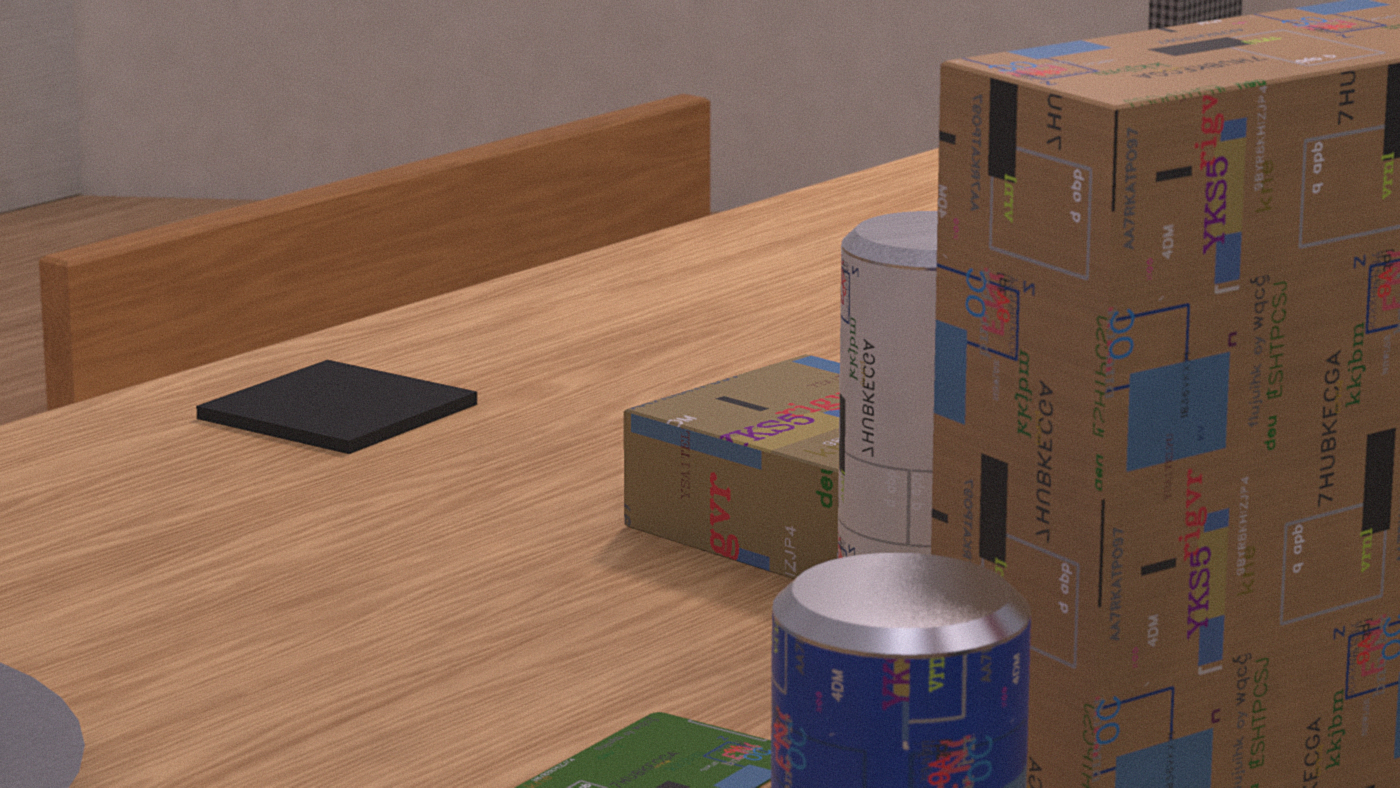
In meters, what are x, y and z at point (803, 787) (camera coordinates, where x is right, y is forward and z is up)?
(0.021, 0.724, -0.080)

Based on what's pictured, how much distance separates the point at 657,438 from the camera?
1.16m

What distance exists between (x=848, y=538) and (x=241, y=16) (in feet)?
11.25

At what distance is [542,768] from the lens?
0.98m

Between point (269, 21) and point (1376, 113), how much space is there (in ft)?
11.89

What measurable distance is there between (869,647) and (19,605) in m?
0.47

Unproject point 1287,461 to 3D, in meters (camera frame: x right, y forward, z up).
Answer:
(0.138, 0.838, -0.016)

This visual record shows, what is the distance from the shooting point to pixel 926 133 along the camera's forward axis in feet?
14.16

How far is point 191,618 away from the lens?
109.4 centimetres

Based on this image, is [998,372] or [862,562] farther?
[998,372]

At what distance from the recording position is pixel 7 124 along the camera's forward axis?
4.34 meters

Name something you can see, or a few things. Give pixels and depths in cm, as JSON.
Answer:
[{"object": "tile", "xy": [337, 406], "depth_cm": 128.8}]

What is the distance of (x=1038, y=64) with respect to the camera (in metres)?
0.82

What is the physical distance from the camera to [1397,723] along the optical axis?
88.4 cm

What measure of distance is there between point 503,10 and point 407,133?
0.650ft

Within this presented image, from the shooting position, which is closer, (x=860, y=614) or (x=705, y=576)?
(x=860, y=614)

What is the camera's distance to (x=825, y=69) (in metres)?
4.31

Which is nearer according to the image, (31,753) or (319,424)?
(31,753)
